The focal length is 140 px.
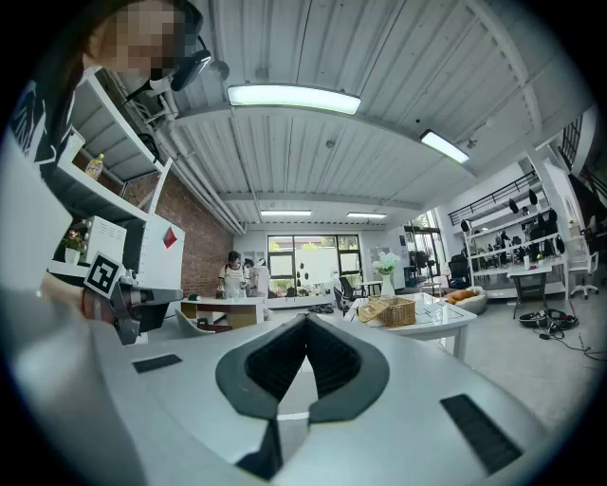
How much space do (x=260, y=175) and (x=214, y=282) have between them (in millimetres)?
2745

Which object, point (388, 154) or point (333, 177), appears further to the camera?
point (333, 177)

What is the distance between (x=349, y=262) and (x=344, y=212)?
189.3cm

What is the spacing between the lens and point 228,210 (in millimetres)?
3042

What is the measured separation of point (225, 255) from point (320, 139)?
384.9cm

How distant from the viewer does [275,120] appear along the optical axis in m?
1.50

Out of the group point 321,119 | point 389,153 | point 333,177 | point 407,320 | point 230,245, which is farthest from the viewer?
point 230,245

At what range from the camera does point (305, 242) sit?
510.4 cm

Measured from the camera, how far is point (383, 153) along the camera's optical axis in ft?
6.69

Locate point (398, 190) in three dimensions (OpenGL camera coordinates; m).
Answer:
(2.322, 1.348, -3.097)

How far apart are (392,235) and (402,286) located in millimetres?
2021

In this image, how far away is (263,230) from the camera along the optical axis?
4.81 m

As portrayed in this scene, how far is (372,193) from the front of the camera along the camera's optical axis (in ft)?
10.77

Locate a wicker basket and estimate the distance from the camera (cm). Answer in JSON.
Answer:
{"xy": [397, 310], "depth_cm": 51.0}

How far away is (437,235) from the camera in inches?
219.47

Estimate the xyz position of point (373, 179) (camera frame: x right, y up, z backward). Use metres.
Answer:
(1.450, 1.389, -2.777)

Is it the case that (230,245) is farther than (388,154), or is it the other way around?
(230,245)

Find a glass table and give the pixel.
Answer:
(446, 323)

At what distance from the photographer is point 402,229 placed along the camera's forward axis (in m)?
5.50
